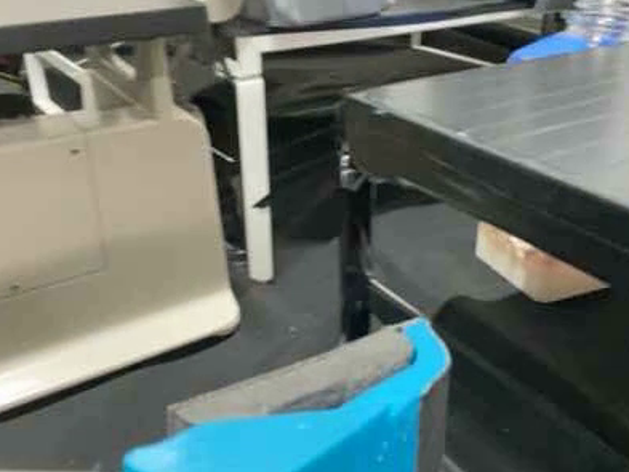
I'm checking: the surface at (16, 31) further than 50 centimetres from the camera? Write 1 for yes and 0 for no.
0
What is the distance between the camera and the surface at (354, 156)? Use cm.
About 28.5 centimetres from the camera.
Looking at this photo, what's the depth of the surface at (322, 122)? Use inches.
The surface at (322, 122) sits about 28.8 inches away.
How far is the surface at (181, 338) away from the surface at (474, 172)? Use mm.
Best guess: 215 millimetres.
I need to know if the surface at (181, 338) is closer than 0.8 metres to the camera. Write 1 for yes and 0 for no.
1
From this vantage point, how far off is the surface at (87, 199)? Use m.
The depth is 0.346 metres.
